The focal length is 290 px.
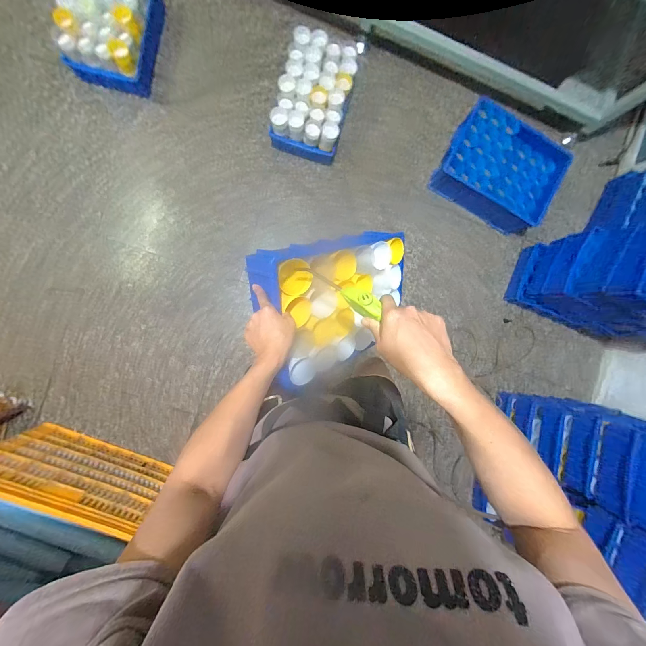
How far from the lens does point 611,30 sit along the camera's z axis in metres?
1.228

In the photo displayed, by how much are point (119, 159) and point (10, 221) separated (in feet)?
1.559

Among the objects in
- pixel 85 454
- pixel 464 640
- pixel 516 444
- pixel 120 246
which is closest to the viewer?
pixel 464 640

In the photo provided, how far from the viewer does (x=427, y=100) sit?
1342 millimetres

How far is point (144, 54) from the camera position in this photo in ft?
3.928

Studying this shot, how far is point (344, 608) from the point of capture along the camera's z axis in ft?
0.543

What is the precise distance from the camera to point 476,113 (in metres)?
1.201

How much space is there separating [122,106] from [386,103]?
115.2 cm

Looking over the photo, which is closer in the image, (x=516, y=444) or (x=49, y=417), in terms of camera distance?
(x=516, y=444)

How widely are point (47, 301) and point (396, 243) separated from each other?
4.421ft

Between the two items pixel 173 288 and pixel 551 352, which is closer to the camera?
pixel 173 288

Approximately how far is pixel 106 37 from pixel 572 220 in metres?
2.131

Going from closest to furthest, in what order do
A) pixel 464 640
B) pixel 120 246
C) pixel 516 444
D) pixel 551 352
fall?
pixel 464 640 → pixel 516 444 → pixel 120 246 → pixel 551 352

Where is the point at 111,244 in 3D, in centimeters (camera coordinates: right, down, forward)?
(-85.9, -32.1, 119.7)

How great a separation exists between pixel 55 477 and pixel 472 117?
6.573 ft

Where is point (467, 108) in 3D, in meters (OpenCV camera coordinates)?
(0.657, -0.977, 1.338)

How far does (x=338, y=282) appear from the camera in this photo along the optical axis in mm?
610

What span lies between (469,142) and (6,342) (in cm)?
200.3

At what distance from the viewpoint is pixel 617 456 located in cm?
89.9

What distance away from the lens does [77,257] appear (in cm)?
117.5

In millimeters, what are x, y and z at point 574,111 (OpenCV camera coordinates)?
(1113, -940, 1304)

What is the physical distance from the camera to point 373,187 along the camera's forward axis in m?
1.298

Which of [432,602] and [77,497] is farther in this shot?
[77,497]
